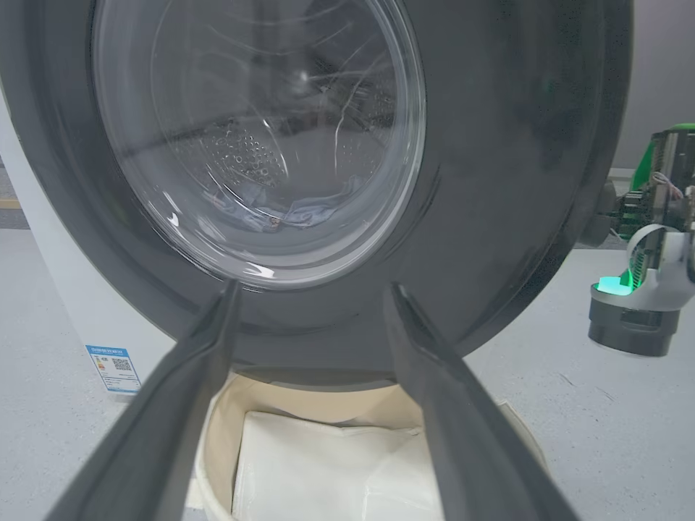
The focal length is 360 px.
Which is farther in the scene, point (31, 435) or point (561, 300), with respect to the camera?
point (561, 300)

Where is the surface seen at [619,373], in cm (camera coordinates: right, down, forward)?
(54.6, 22.8, 73.3)

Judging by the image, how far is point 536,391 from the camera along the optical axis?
683mm

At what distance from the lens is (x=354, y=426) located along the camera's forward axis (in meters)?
0.509

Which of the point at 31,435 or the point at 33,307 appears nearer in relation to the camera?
the point at 31,435

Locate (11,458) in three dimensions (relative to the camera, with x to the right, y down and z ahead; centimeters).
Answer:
(-51.9, 30.9, 49.8)

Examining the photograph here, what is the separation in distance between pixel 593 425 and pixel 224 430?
2.025 feet

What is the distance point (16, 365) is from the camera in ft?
2.128

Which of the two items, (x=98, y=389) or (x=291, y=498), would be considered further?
(x=98, y=389)

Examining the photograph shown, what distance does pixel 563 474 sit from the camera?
548 mm

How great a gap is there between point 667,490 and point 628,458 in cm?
6.1

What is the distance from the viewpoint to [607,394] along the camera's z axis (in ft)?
2.256

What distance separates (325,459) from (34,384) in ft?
1.906

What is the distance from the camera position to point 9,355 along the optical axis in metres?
0.669

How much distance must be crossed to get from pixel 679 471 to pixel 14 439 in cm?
106.0

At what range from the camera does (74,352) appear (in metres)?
0.687

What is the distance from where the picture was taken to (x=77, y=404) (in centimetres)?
58.8

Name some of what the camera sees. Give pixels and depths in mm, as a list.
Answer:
- white washing machine [72,290]: 446 mm
